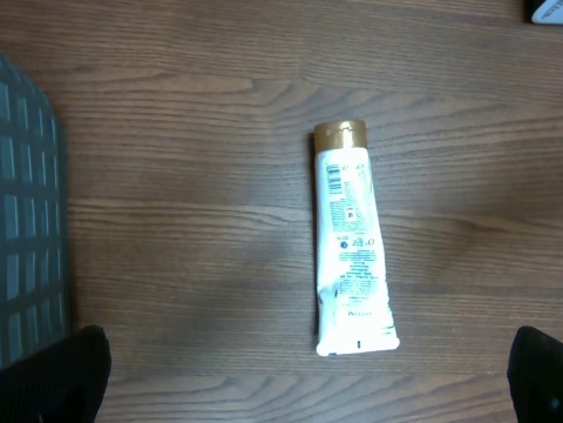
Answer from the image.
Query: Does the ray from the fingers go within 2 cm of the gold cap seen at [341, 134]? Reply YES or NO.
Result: NO
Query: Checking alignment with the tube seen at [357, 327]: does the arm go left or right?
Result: Right
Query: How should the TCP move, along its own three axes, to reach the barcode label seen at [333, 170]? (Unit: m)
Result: Right 0.027 m, then down 0.041 m, then forward 0.242 m
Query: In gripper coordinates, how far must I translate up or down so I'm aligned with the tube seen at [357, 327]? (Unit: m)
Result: Down 0.169 m
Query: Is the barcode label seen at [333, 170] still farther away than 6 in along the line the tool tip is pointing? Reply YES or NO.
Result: YES
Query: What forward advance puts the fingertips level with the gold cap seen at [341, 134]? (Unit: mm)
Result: 256 mm
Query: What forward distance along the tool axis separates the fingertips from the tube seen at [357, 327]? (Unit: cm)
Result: 19.0 cm
